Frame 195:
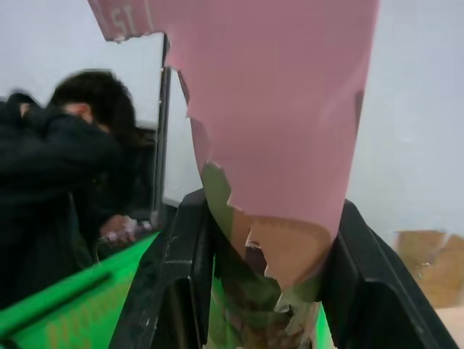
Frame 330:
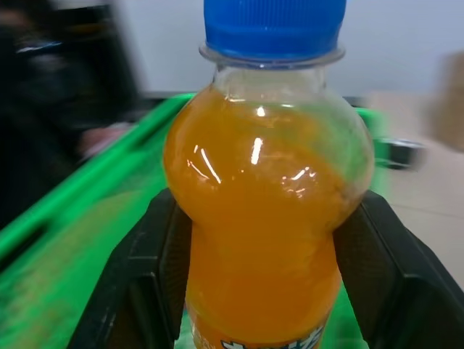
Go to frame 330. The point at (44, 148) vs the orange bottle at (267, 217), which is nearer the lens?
The orange bottle at (267, 217), by the look of it.

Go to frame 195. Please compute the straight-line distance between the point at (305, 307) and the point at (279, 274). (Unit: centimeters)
About 1.5 cm apart.

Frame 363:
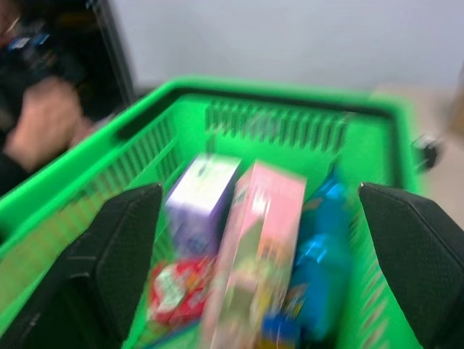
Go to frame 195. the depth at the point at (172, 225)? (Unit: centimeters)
It's 6.8 cm away.

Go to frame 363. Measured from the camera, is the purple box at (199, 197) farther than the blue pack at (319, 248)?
Yes.

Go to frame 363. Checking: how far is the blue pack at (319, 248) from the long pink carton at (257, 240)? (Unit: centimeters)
Somewhere around 4.9 cm.

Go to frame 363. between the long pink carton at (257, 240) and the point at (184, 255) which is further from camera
Probably the point at (184, 255).

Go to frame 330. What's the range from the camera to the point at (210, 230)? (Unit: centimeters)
Roughly 7.1 cm.

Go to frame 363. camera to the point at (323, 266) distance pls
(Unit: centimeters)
Somewhere near 21.4 cm.

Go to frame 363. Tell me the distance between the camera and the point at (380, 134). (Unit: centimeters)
Roughly 27.4 cm from the viewpoint.

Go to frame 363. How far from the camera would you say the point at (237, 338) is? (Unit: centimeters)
Estimated at 19.6 cm.

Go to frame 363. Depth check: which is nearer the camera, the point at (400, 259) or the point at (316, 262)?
The point at (400, 259), it seems.

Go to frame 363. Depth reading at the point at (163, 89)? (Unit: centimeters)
Looks like 34.1 cm.

